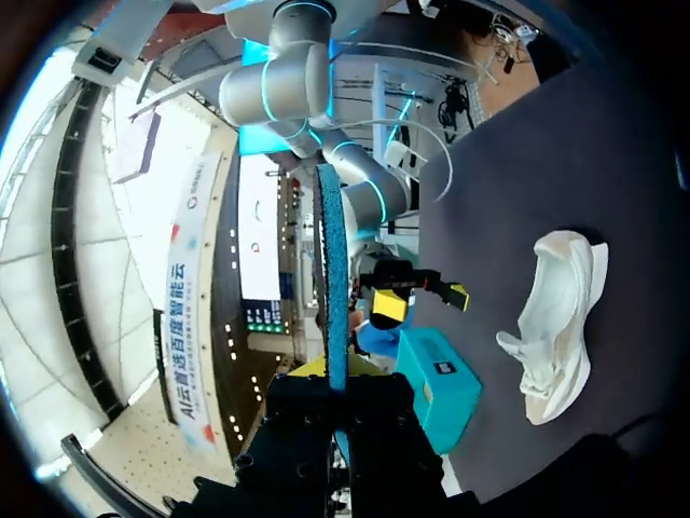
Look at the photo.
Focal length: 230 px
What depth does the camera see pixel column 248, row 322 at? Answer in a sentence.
I'd estimate 7.81 meters.
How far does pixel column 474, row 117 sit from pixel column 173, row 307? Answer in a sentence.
It's about 8.77 meters.
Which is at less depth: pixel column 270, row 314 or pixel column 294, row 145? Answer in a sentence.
Pixel column 294, row 145 is the nearer one.
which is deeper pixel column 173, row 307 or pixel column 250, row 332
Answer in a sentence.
Pixel column 250, row 332 is further.
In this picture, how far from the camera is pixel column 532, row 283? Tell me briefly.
Looks like 0.31 meters.
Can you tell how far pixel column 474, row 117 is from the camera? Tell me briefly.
About 1.42 meters from the camera.
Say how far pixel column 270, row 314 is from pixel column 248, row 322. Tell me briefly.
Just about 0.93 meters.
